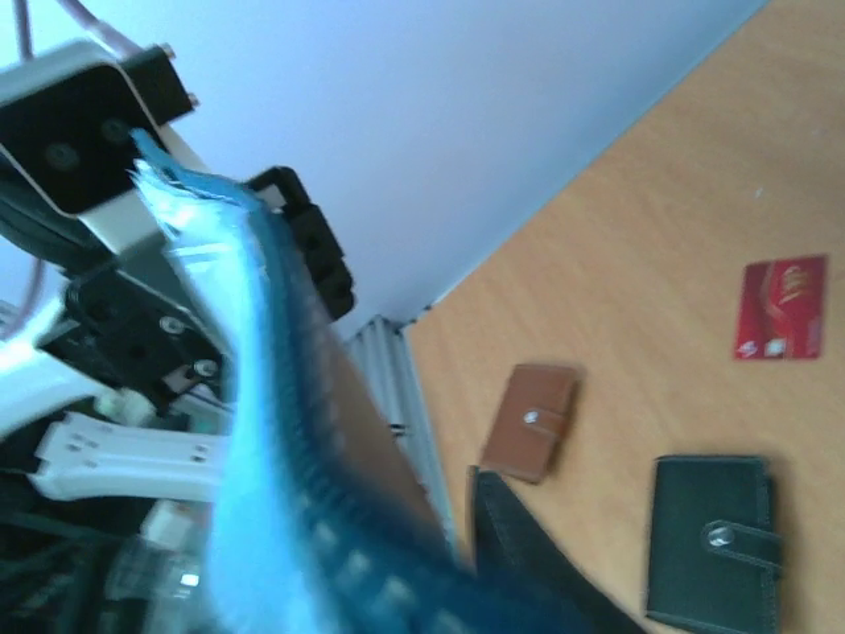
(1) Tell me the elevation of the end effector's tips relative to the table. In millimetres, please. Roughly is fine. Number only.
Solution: 313
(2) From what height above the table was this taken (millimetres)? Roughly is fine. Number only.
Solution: 380
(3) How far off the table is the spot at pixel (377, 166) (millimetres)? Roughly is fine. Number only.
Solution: 163
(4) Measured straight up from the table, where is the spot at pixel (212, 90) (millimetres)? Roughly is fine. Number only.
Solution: 358
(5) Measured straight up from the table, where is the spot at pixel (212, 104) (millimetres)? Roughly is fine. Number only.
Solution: 350
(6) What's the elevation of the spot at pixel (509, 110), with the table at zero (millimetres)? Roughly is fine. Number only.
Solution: 89
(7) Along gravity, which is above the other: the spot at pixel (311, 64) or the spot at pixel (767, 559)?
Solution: spot at pixel (311, 64)
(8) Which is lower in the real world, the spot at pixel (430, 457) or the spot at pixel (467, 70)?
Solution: spot at pixel (430, 457)
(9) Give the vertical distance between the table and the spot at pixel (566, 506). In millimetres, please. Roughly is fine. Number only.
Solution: 0
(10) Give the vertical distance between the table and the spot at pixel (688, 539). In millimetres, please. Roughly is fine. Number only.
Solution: 20
